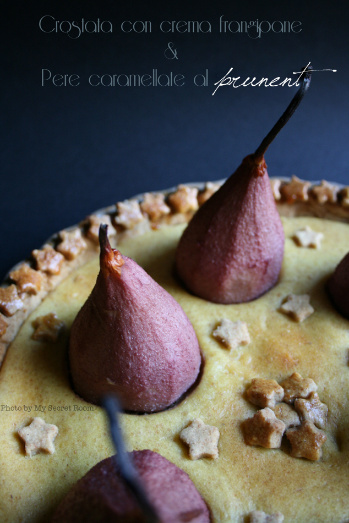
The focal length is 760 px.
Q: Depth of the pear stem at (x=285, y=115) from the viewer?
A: approximately 30.2 cm
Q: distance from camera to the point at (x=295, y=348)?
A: approximately 34.6 cm
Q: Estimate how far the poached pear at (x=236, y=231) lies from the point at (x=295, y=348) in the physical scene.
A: approximately 6.0 cm
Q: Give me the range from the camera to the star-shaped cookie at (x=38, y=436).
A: approximately 31.6 cm
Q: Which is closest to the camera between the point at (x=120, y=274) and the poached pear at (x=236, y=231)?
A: the point at (x=120, y=274)
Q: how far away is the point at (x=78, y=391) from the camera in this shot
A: approximately 32.8 cm
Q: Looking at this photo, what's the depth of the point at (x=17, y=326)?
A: approximately 35.8 cm
